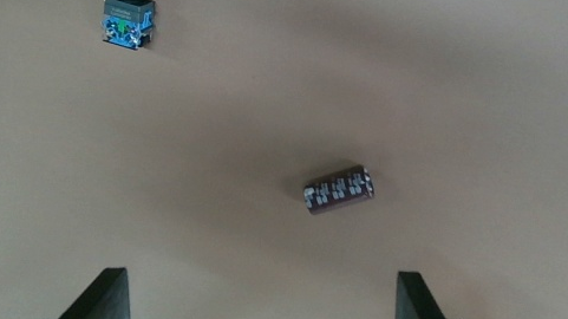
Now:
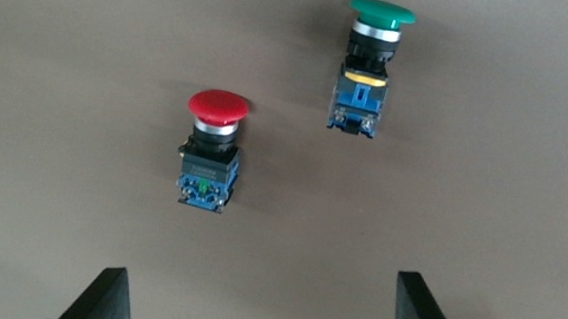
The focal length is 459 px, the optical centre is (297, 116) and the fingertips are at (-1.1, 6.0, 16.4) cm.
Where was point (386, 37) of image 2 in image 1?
out of view
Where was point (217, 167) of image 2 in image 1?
[132, 9]
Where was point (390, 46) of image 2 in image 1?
out of view
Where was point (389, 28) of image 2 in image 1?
out of view
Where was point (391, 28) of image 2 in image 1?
out of view
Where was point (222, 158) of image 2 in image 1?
[136, 2]
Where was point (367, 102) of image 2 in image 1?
out of view
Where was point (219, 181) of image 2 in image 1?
[133, 21]
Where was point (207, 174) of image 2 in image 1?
[123, 15]
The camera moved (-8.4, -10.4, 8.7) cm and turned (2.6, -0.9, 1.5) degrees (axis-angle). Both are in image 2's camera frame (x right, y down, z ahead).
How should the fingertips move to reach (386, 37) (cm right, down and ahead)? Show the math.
In image 1: out of view, so can't triangulate
Depth ~ 26.0 cm
Right of the camera = (x - centre x) * depth / focal length = (386 - 297) * 26.0 / 459 = 5.0 cm
Down from the camera = (y - centre y) * depth / focal length = (37 - 116) * 26.0 / 459 = -4.5 cm
Offset = (right, down, depth) - fingertips = (5.0, -4.5, 26.0) - (-1.1, 6.0, 16.4) = (6.1, -10.5, 9.6) cm
Would closing now pinch that exact spot? no
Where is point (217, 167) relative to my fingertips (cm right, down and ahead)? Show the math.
In image 1: (132, 9)
Lens distortion: small
Corrected for the turn = (132, 9) rotated by (-2.6, 0.9, -1.5) degrees = (139, 35)
Parallax in y = 35 - 167 = -132 px
Pixels from centre = 35 - 116 = -81 px
Depth = (focal length * move down - pixels from centre * move ahead) / parallax = (459 * (-10.4) - (-81) * 8.7) / (-132) = (-4773.6 - (-704.7)) / (-132) = -4068.9 / (-132) = 30.8 cm
Right of the camera = (x - centre x) * depth / focal length = (217 - 297) * 30.8 / 459 = -5.4 cm
Down from the camera = (y - centre y) * depth / focal length = (167 - 116) * 30.8 / 459 = 3.4 cm
Offset = (right, down, depth) - fingertips = (-5.4, 3.4, 30.8) - (-1.1, 6.0, 16.4) = (-4.3, -2.6, 14.4) cm
Would closing now pinch that exact spot? no
